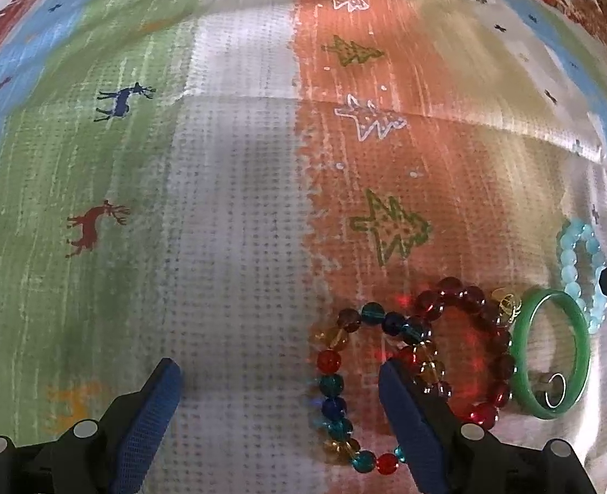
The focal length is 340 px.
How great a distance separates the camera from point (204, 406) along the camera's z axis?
11.3 cm

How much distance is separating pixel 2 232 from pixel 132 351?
0.345 feet

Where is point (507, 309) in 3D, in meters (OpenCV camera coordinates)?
(0.102, 0.028, 0.143)

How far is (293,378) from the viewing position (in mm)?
123

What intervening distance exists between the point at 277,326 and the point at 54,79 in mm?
221

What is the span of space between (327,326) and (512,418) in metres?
0.11

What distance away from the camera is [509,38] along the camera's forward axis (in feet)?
0.85

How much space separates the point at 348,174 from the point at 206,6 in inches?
7.24

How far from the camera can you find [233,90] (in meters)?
0.17

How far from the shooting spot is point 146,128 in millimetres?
156

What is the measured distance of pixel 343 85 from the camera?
186 mm

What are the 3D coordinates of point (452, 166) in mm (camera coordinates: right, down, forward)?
(85, -47, 176)

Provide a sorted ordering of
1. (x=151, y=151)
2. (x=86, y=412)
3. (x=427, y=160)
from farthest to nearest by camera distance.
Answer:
(x=427, y=160)
(x=151, y=151)
(x=86, y=412)

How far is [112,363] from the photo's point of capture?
0.11 m

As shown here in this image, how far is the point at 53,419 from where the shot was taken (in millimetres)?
99

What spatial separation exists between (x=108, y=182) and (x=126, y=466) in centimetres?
13.0

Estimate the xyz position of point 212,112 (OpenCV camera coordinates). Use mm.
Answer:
(-47, -73, 165)

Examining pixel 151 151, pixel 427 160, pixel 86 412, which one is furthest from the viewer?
pixel 427 160

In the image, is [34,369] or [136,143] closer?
[34,369]

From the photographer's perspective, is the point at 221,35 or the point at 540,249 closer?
the point at 540,249

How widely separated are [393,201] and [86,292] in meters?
0.15

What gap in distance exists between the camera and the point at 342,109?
0.18 meters

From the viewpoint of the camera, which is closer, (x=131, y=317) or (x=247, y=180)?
(x=131, y=317)
